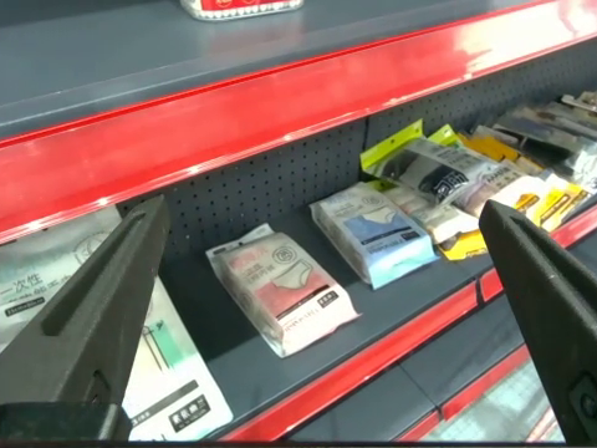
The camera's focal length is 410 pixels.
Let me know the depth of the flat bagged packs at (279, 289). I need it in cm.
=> roughly 58.5 cm
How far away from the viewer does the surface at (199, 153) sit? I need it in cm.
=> roughly 22.3 cm
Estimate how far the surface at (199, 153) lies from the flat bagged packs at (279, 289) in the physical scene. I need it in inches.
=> roughly 15.2 in
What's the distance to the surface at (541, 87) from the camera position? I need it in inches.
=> roughly 38.3 in
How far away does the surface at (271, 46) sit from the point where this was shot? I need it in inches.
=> roughly 9.3 in
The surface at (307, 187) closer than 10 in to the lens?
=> no
